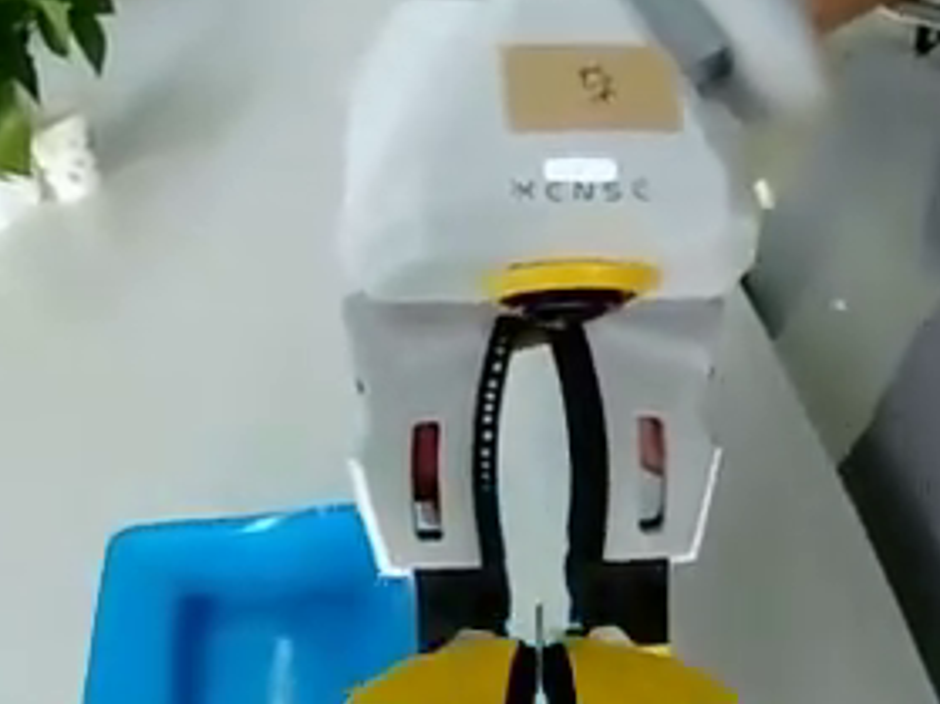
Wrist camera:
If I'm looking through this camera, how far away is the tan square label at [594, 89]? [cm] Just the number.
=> 9.7
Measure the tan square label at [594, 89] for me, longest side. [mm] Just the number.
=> 25
